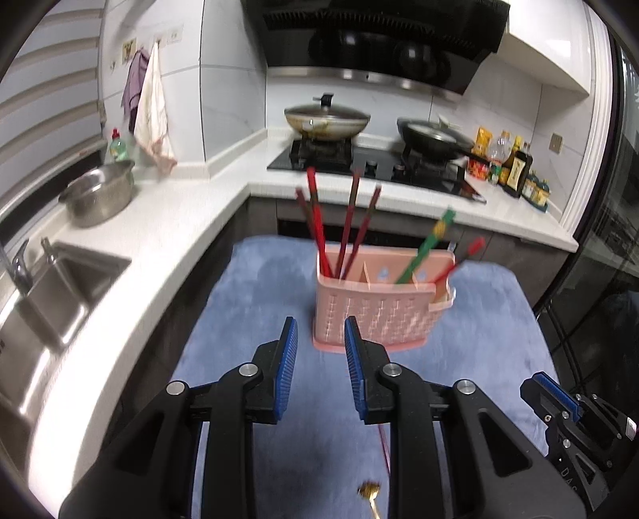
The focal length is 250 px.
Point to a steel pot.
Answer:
(100, 192)

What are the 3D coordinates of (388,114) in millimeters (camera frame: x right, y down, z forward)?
(323, -687, 989)

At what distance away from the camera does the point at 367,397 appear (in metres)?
0.067

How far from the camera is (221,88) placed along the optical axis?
23.74 inches

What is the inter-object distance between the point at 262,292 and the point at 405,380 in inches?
15.14

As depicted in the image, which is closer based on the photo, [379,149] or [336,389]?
[336,389]

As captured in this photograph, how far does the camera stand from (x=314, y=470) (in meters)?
0.216

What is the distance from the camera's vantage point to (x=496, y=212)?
672mm

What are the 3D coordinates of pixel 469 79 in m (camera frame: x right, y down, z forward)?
(0.639, -0.771, 0.693)

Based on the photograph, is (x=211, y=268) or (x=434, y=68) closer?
(x=211, y=268)

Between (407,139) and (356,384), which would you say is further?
(407,139)

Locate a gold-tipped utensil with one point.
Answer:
(370, 493)

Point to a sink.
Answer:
(44, 288)

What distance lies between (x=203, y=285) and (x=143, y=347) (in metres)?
0.228

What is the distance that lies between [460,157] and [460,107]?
1.403 feet

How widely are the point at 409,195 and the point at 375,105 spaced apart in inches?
24.19

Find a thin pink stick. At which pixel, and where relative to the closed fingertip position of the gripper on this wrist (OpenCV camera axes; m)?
(384, 443), offset (0.083, 0.204, 0.113)

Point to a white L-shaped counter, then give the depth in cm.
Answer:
(160,224), 47.7 cm

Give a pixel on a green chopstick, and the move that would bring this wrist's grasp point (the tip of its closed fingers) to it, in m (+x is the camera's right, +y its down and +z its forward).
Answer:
[429, 244], offset (0.141, -0.054, 0.162)

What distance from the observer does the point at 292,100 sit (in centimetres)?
100.2

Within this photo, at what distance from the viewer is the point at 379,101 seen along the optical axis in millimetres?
955

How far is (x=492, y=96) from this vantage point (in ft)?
2.617

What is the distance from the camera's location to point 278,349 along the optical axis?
93 mm
